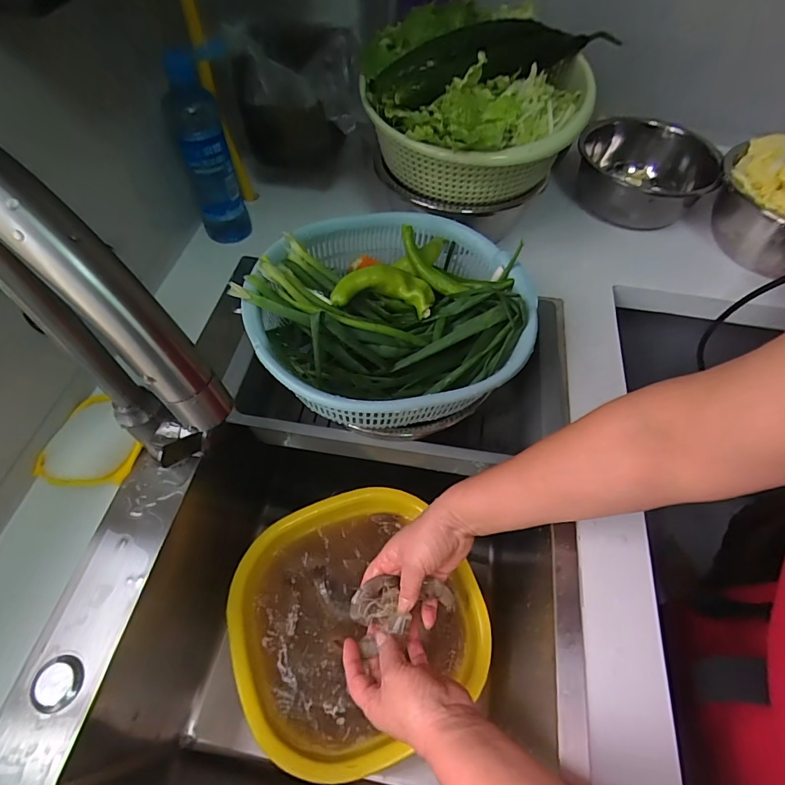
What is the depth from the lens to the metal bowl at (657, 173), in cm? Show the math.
Opposite edges: (578, 173), (722, 173)
Physical size parallel to the image plane ≈ 22.2 cm
Size in the image = 722 − 578 = 144 px
Focal length ≈ 450 px
Distance = focal length × physical size ÷ size in the image = 450 × 22.2 ÷ 144 = 69.4 cm
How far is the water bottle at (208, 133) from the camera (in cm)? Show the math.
Opposite edges: (173, 49), (229, 243)
Physical size parallel to the image plane ≈ 25.8 cm
Size in the image = √((229 − 173)² + (243 − 49)²) = 202 px
Distance = focal length × physical size ÷ size in the image = 450 × 25.8 ÷ 202 = 57.5 cm
